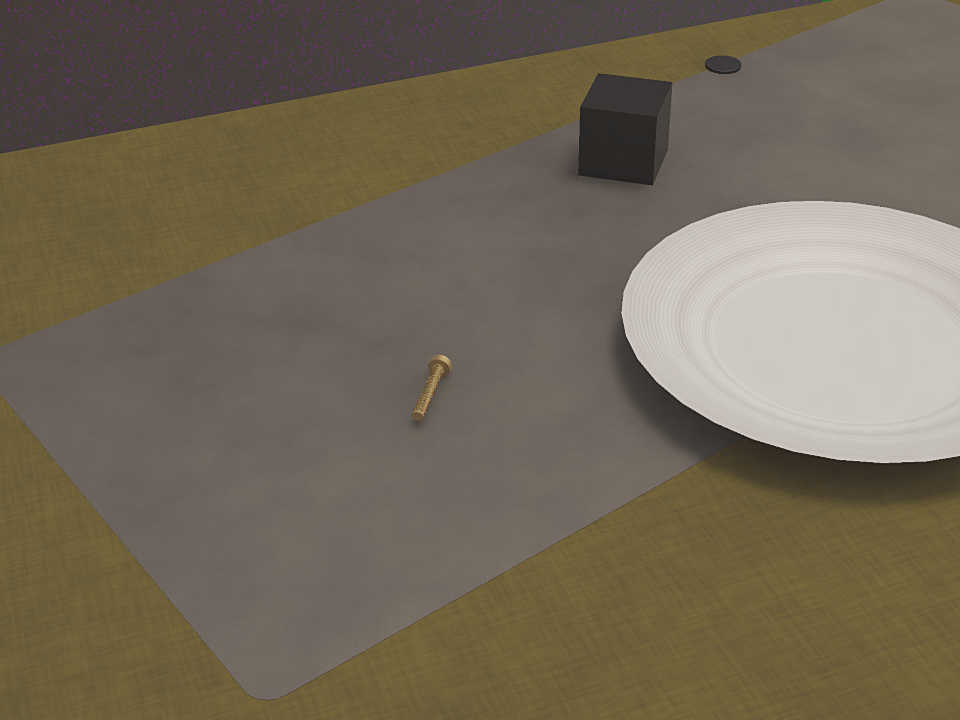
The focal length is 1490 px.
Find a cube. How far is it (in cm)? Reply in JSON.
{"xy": [624, 128], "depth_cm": 73.8}
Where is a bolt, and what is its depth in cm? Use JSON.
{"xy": [437, 372], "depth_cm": 62.0}
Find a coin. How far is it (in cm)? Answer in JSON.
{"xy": [723, 64], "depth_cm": 85.5}
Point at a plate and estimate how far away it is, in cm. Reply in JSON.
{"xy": [809, 327], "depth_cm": 64.6}
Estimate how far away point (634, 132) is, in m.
0.737
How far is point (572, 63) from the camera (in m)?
0.865
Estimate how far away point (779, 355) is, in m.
0.630
